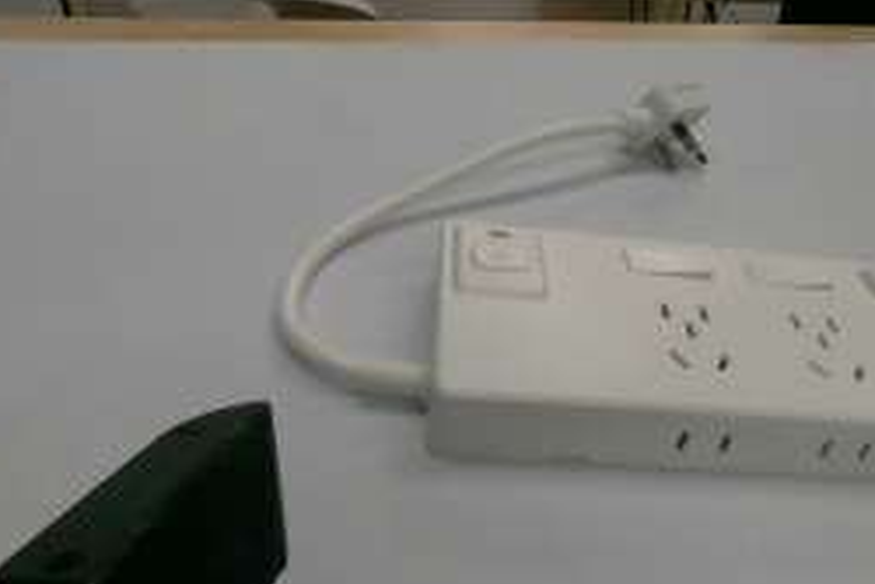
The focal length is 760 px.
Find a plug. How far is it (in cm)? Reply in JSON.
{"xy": [670, 110], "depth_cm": 34.6}
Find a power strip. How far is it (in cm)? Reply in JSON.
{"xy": [638, 354], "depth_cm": 22.1}
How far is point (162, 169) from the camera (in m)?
0.303
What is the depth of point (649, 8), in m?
1.602
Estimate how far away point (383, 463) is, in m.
0.210
